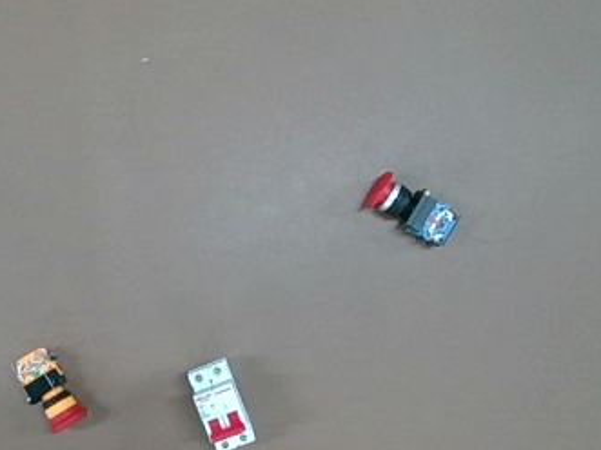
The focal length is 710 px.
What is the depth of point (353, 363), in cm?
66.1
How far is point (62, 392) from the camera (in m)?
0.646
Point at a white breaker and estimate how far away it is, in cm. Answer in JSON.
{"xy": [220, 407], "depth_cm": 60.2}
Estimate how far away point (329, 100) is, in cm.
65.1
